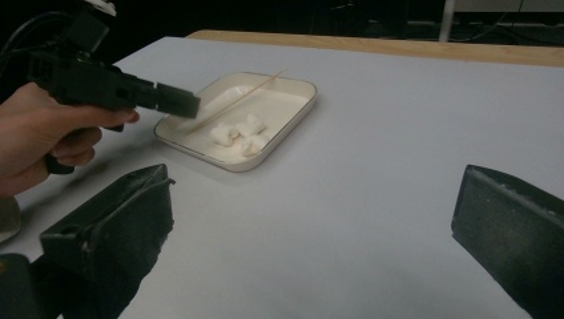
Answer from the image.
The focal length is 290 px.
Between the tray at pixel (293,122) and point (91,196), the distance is 21.5 cm.
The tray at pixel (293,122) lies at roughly 29.0 cm from the camera.
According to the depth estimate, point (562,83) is 28.0 cm from the camera.
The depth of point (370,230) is 20.2 cm.
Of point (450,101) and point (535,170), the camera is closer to point (535,170).
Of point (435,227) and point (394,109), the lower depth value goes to point (435,227).
